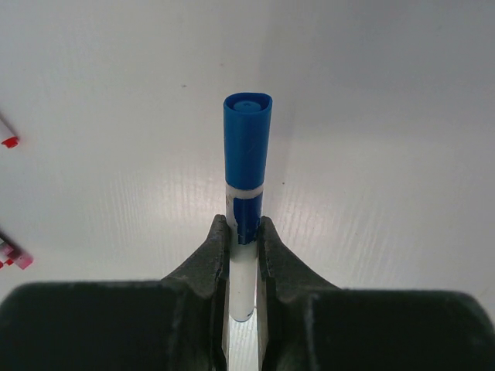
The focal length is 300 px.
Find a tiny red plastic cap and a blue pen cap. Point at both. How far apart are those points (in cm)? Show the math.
Tiny red plastic cap: pixel (11, 142), depth ≈ 21.3 cm
Blue pen cap: pixel (246, 110), depth ≈ 9.8 cm
Offset in the image plane ≈ 16.9 cm
Depth offset = 21.3 - 9.8 = 11.5 cm
Straight-line distance = sqrt(offset in the image plane^2 + depth offset^2) = sqrt(16.9^2 + 11.5^2) = 20.4 cm
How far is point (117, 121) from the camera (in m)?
0.194
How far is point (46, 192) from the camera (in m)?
0.232
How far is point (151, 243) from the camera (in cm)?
23.5
